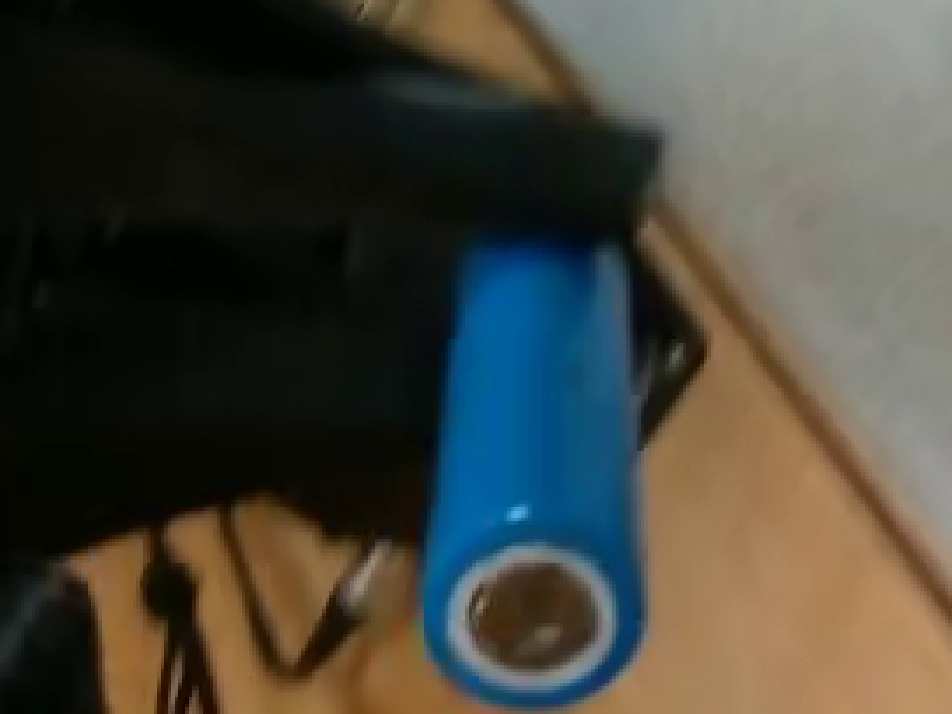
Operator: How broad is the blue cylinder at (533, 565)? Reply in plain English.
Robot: That'd be about 0.7in.
